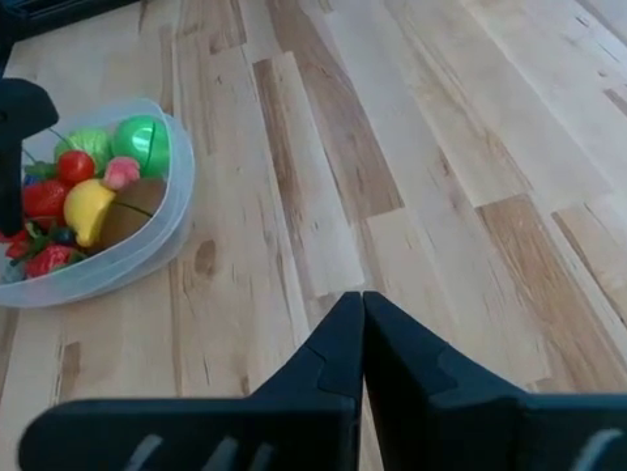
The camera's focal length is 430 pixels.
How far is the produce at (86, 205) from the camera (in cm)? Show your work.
Actual size ≈ 4.3 cm
Edge pixels: (75, 233), (97, 179)
Apparent size = √((97 - 75)² + (233 - 179)²) = 58 px
Depth = focal length · actual size / apparent size = 430 · 4.3 / 58 = 31.9 cm
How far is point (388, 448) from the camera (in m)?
0.079
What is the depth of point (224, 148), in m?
0.384
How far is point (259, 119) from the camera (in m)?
0.396
